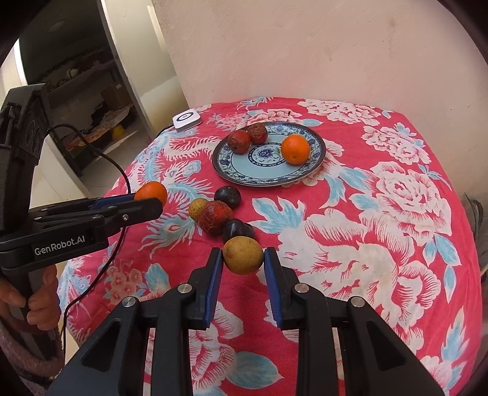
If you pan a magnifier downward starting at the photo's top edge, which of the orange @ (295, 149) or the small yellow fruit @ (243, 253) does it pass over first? the orange
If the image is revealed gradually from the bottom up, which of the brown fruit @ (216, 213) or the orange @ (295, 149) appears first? the brown fruit
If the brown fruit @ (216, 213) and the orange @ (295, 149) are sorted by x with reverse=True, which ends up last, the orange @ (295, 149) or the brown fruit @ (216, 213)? the brown fruit
